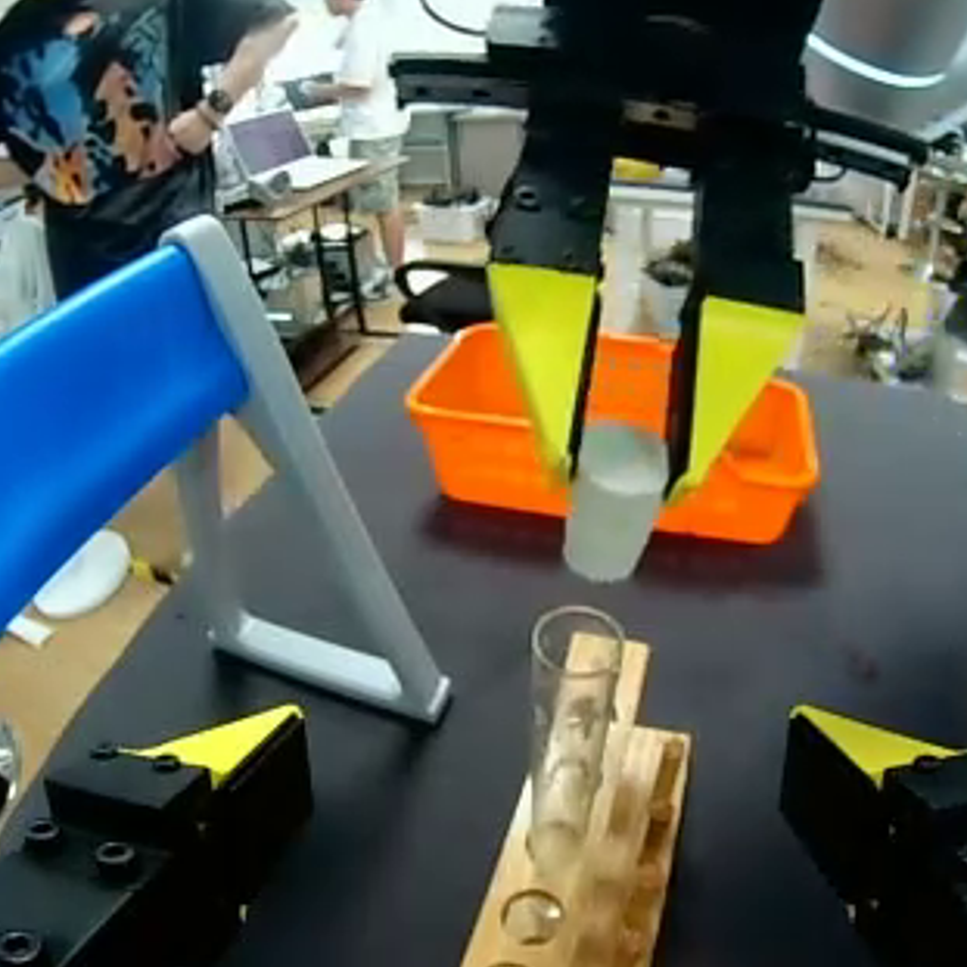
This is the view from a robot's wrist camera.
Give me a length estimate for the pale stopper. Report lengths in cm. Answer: 3
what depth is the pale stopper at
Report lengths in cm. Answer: 12
